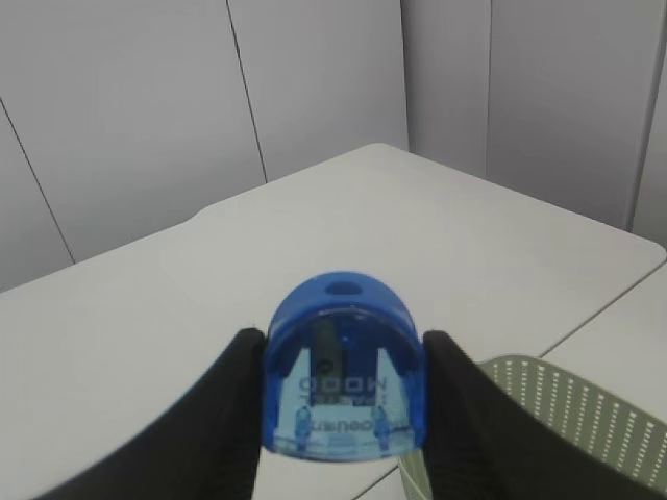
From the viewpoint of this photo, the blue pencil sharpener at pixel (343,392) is 108 millimetres away.
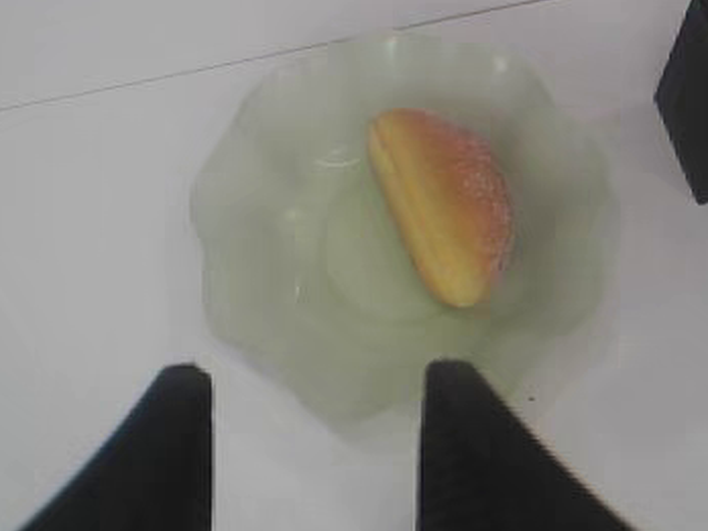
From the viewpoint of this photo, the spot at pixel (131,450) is 96 millimetres away.
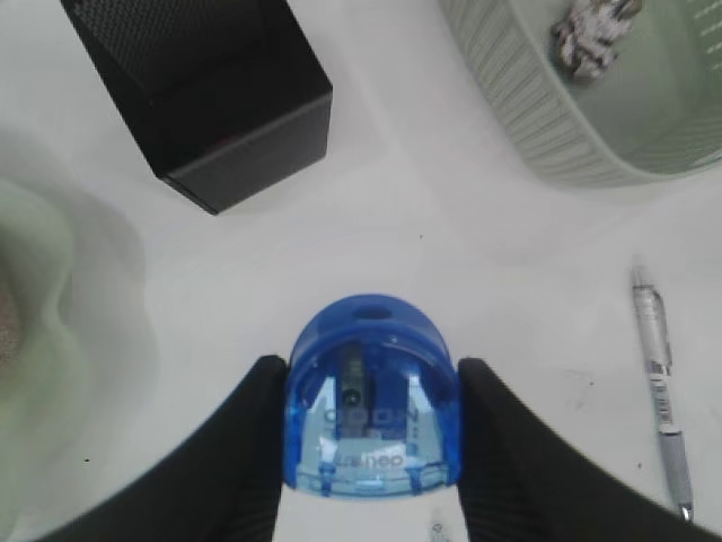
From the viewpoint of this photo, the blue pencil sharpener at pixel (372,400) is 106 millimetres away.
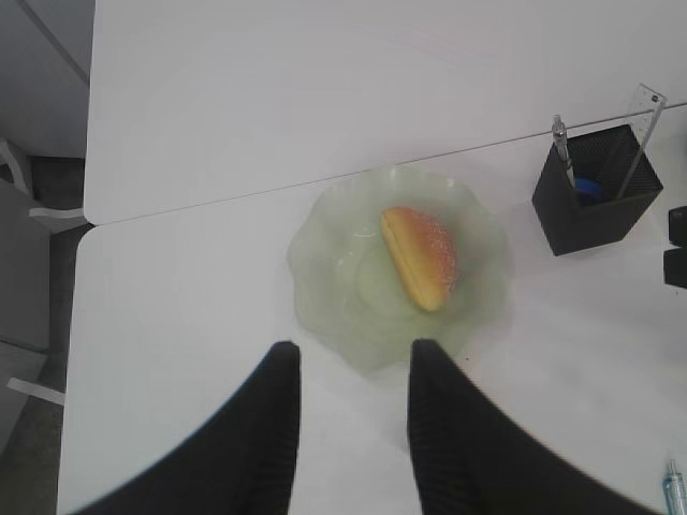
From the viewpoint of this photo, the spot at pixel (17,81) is 1170 millimetres away.
